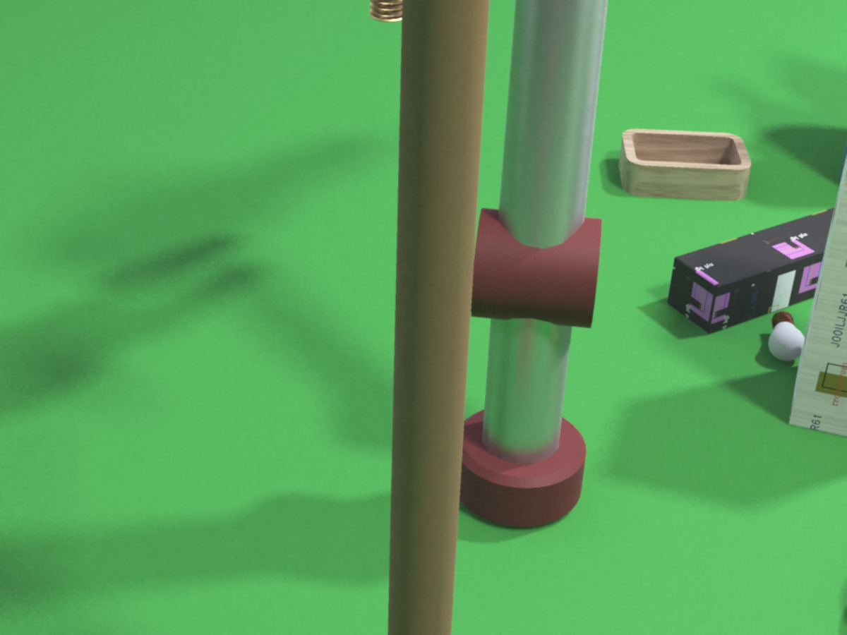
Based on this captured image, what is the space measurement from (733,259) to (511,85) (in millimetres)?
321

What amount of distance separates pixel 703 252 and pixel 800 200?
0.19 m

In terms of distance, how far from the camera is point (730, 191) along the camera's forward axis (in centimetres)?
103.2

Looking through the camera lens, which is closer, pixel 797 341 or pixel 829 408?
pixel 829 408

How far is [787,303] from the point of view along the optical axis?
2.974 feet

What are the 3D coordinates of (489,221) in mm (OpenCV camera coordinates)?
(32, -47, 646)

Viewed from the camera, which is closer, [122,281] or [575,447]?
[575,447]

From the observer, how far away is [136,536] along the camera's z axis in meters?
0.70

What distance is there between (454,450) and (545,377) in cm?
24.7

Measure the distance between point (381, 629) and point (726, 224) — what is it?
0.49 metres

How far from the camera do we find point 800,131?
3.768 feet

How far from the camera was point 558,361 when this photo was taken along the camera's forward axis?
0.68m

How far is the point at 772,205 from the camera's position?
1033 millimetres

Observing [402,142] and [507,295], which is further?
[507,295]

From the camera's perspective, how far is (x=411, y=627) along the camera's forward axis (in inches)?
18.67

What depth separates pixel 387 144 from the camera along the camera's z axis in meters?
1.10

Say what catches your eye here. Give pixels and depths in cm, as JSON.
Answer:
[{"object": "tray", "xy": [684, 174], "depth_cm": 102.6}]

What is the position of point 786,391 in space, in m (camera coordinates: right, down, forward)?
(0.227, 0.046, 0.827)
